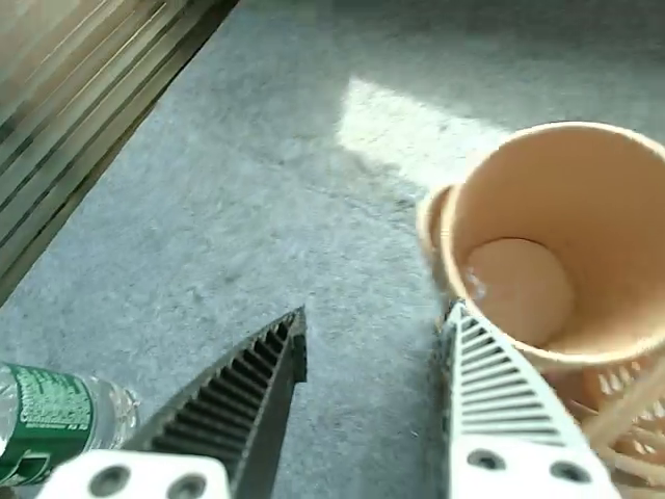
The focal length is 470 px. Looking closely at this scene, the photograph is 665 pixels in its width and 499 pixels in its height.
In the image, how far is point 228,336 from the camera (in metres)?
0.344

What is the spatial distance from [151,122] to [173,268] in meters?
0.157

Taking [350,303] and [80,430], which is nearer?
[80,430]

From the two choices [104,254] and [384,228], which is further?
[104,254]

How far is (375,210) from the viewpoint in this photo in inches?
13.87

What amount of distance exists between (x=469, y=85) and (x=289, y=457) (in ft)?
0.998

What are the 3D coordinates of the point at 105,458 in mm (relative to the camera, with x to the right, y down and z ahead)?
(-36, 34, 75)

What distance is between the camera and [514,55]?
0.372m

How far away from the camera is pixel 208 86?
44.3 centimetres

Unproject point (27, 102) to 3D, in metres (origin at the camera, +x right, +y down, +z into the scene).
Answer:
(-0.254, -0.122, 0.391)

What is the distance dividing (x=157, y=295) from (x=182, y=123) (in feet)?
0.540

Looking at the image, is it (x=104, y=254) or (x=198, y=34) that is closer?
(x=104, y=254)

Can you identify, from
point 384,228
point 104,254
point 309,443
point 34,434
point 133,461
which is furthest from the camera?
point 104,254

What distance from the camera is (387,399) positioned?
11.86 inches

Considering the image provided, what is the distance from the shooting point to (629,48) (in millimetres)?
350

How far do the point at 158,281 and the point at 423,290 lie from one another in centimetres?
20.9

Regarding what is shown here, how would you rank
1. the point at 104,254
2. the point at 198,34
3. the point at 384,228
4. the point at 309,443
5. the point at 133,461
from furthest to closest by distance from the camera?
the point at 198,34, the point at 104,254, the point at 384,228, the point at 309,443, the point at 133,461

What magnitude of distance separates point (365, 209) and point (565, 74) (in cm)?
18.2

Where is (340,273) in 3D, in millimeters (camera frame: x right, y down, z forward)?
(6, 18, 340)

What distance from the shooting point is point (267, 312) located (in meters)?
0.343

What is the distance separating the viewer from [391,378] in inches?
12.02

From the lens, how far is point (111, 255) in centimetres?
39.7

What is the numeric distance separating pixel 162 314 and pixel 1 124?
20.6 cm
